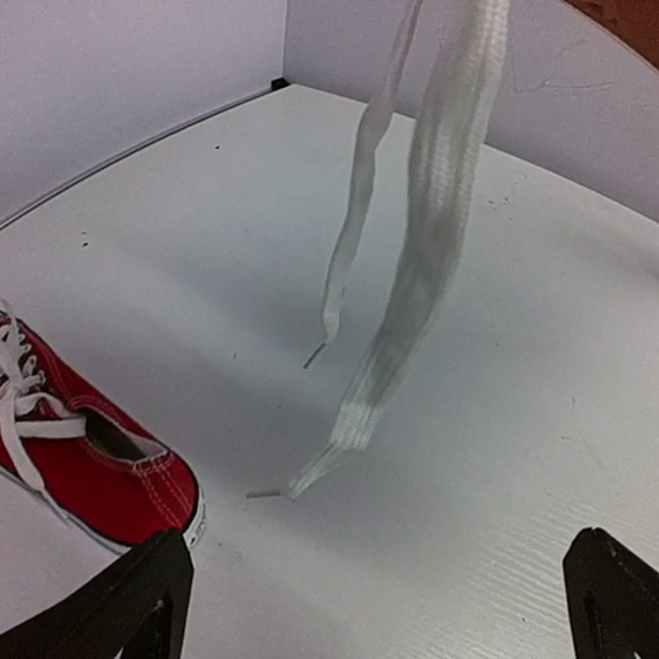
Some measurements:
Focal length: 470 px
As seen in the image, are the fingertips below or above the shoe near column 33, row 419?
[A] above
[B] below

[B]

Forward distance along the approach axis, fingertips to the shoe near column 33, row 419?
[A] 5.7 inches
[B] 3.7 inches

[B]

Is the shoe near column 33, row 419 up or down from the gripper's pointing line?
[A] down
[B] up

[A]

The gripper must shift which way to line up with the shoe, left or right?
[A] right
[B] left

[B]

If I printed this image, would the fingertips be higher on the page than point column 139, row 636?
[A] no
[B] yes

[B]

